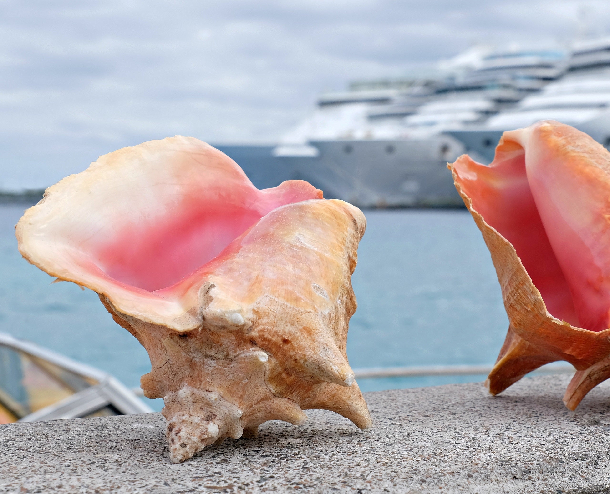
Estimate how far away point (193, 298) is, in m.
0.88
